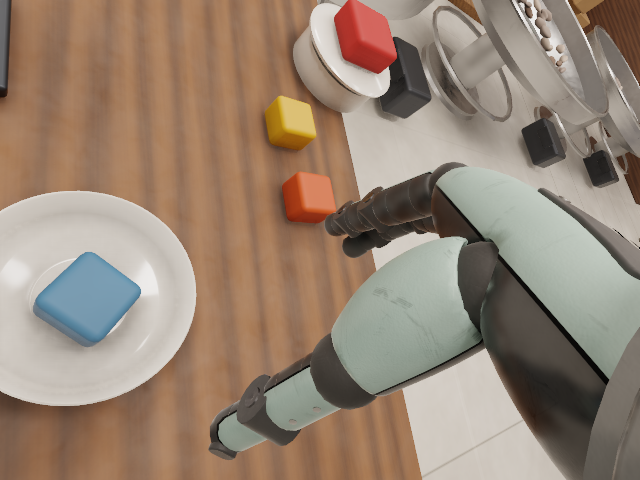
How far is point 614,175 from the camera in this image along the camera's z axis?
434.2 cm

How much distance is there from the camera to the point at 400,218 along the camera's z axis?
138 millimetres

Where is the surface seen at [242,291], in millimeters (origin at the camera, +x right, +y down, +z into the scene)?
(-93, 62, 470)

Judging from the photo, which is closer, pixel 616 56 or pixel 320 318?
pixel 320 318

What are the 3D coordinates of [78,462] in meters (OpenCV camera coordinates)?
(-0.201, 0.185, 0.327)

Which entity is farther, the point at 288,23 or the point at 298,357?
the point at 288,23

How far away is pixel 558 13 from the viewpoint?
10.137 ft

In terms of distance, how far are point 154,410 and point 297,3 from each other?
27.97 inches

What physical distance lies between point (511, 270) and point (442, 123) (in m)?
2.954

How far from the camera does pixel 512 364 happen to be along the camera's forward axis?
61 millimetres

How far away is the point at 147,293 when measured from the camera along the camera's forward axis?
1.286 ft

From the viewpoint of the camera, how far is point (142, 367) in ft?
1.144

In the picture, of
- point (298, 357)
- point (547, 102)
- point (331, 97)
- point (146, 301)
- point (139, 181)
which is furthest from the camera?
point (547, 102)

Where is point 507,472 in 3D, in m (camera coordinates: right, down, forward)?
(0.944, 1.170, 1.974)

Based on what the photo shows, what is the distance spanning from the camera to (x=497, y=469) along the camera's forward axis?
193.4 cm

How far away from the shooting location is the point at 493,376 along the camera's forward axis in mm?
2167

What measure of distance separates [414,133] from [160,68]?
219.5 centimetres

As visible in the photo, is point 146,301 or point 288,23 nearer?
point 146,301

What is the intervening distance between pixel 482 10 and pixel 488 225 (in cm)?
260.5

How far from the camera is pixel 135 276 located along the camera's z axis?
1.286 ft

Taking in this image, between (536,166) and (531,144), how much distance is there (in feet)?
0.980

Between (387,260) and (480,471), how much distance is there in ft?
3.556

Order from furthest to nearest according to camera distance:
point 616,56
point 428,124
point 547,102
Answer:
1. point 616,56
2. point 428,124
3. point 547,102
